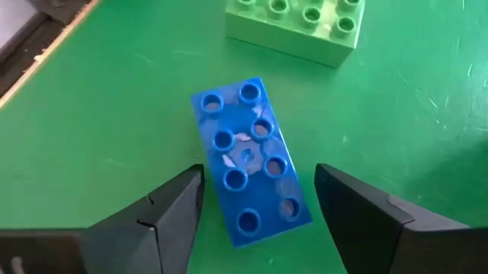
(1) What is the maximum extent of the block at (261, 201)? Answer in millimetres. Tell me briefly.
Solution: From one end to the other, the block at (261, 201) is roughly 60 mm.
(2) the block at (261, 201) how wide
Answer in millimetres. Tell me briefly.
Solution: Edge to edge, the block at (261, 201) spans 30 mm.
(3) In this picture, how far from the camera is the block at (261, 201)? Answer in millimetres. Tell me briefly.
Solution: The block at (261, 201) appears at a camera distance of 93 mm.
